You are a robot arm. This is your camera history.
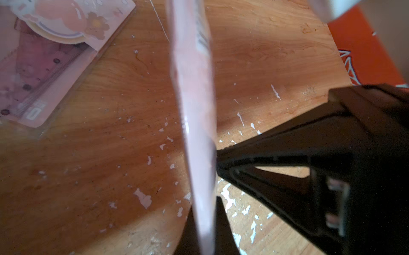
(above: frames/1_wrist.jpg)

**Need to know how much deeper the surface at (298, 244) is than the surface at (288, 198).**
0.115 meters farther.

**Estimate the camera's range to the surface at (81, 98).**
I'd estimate 0.132 meters.

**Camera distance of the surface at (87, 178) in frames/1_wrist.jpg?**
Close to 0.122 meters.

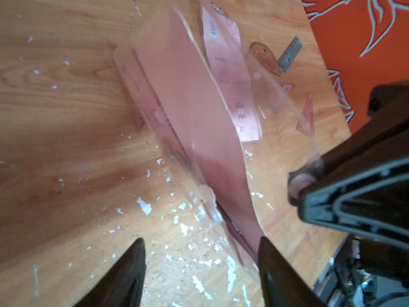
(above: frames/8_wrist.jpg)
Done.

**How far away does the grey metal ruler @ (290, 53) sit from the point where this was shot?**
0.435 meters or so.

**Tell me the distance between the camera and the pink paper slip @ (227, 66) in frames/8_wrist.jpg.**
Roughly 0.289 meters from the viewpoint.

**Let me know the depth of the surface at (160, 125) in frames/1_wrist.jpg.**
Maybe 0.159 meters.

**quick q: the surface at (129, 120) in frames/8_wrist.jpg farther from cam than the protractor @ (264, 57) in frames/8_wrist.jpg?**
no

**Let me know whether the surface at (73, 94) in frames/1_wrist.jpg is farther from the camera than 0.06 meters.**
yes

